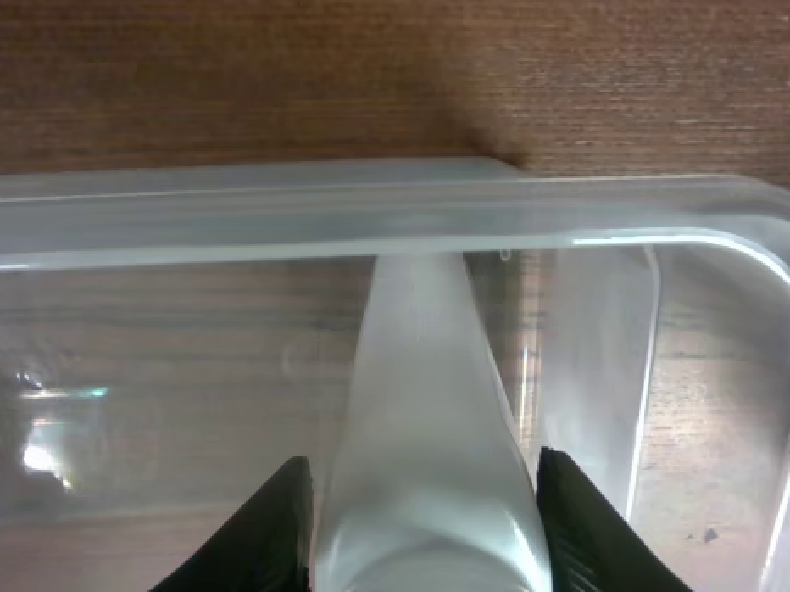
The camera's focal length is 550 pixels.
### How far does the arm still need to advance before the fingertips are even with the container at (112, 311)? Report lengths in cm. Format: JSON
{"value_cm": 7.1}

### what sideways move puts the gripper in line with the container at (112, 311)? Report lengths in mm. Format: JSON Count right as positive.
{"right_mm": -86}

